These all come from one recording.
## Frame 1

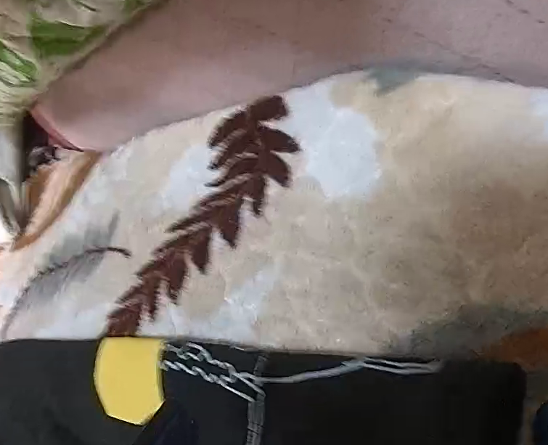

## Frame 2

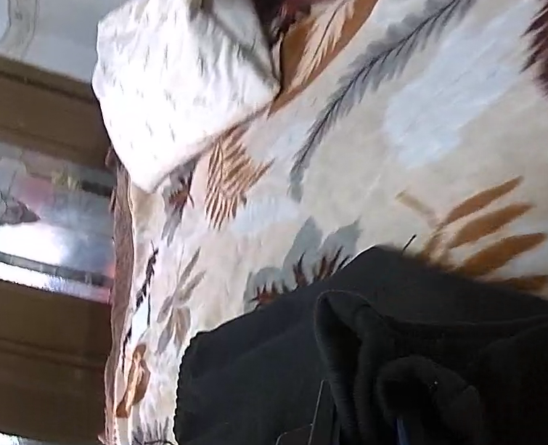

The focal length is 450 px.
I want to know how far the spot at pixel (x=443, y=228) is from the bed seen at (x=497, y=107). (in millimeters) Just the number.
73
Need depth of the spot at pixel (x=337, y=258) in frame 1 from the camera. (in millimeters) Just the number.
158
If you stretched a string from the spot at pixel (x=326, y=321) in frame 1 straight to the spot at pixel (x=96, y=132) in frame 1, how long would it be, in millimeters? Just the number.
311
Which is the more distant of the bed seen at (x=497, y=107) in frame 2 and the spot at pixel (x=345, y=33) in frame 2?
spot at pixel (x=345, y=33) in frame 2
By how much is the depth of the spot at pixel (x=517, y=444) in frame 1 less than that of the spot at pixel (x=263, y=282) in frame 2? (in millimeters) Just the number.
286
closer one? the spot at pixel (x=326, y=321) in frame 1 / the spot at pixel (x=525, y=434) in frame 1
spot at pixel (x=525, y=434) in frame 1
